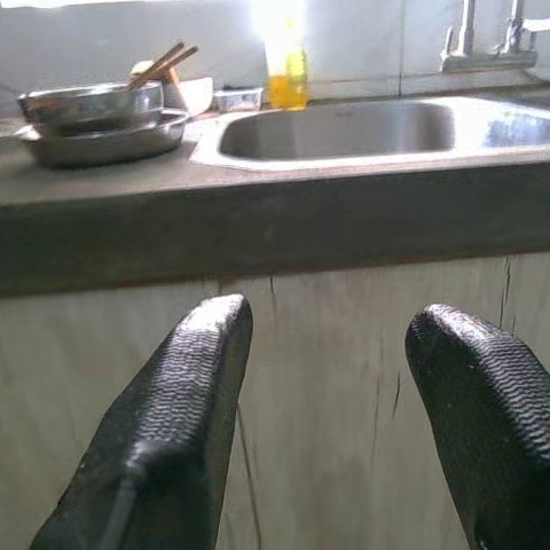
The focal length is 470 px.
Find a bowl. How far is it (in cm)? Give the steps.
Location: (101, 108)
Opposite edges: (25, 116), (161, 101)
Span in pixels = √((161 − 25)² + (116 − 101)²) = 137 px
Actual span ≈ 13.7 cm
Distance from the camera = focal length × actual span ÷ span in pixels = 470 × 13.7 ÷ 137 = 47.0 cm
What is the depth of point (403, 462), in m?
0.550
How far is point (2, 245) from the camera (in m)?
0.373
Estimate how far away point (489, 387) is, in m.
0.068
